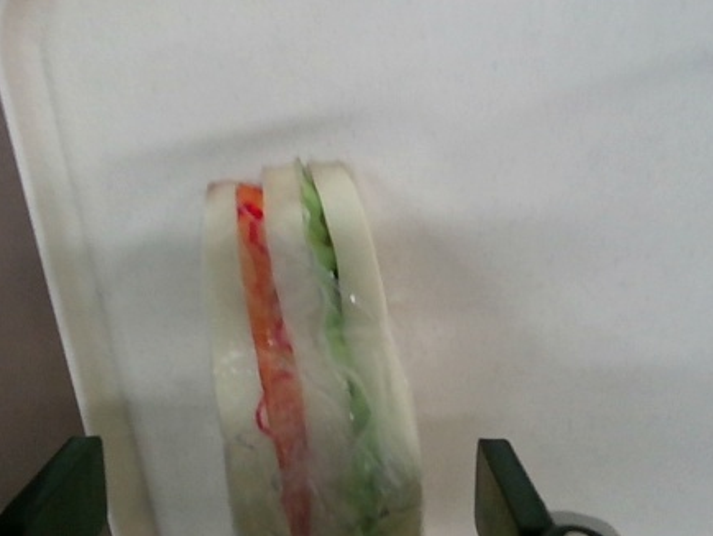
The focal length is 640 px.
What's the camera depth reading for the sandwich at (316, 385) in mm? Number only.
Answer: 164
Compute the depth of pixel (69, 157) in camera coordinates. Use mm. Number only.
Answer: 217
How far back from the lens is the tray at (603, 87) in mm? Number only.
Answer: 191
Find the distance between pixel (365, 456) and the camera. Use mm. Number only.
Answer: 162
Distance of pixel (536, 183) from the lens in mm? Number only.
Answer: 200
Measure the sandwich at (316, 385) to the tray at (603, 87), straight line. Use mm. Number only.
Answer: 122
Less than 100 millimetres from the camera: is that where pixel (467, 405) is? Write 1 for yes and 0 for no.
Answer: 0
Estimate the distance that separates pixel (365, 456) and pixel (426, 242). Use mm. Number only.
Answer: 76
